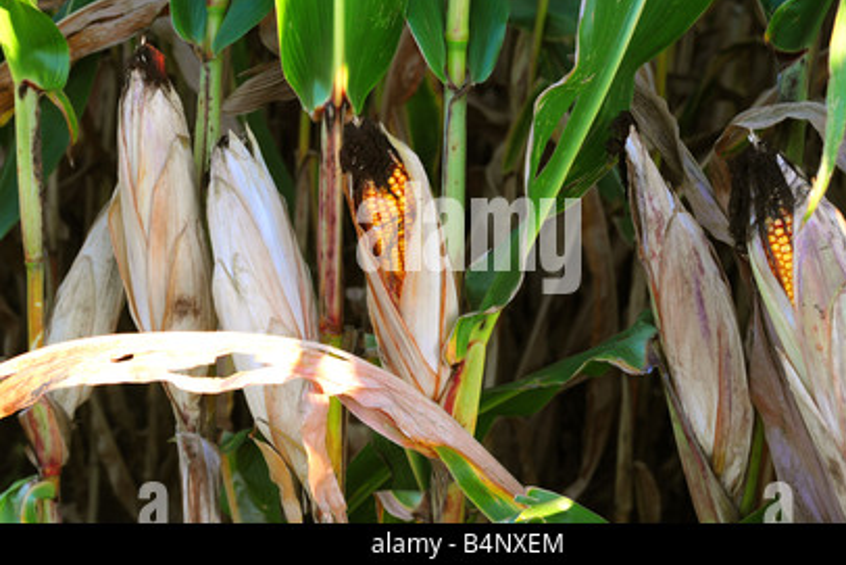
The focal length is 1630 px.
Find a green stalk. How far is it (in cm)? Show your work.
Pixel: (32, 207)
Endpoints: (26, 84), (38, 347)
Size in the image = √((38 - 26)² + (347 - 84)²) = 263 px
Actual size ≈ 17.0 cm
Depth = focal length · actual size / size in the image = 1630 · 17.0 / 263 = 105.4 cm
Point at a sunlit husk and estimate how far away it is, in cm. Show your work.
Pixel: (163, 247)
Endpoints: (138, 51), (201, 518)
Size in the image = √((201 - 138)² + (518 - 51)²) = 471 px
Actual size ≈ 30.6 cm
Depth = focal length · actual size / size in the image = 1630 · 30.6 / 471 = 105.9 cm
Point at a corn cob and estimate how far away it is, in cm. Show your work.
Pixel: (401, 255)
Endpoints: (369, 121), (434, 399)
Size in the image = √((434 - 369)² + (399 - 121)²) = 285 px
Actual size ≈ 17.5 cm
Depth = focal length · actual size / size in the image = 1630 · 17.5 / 285 = 100.1 cm
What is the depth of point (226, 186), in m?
1.03
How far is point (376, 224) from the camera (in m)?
1.00
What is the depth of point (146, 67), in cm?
106.3
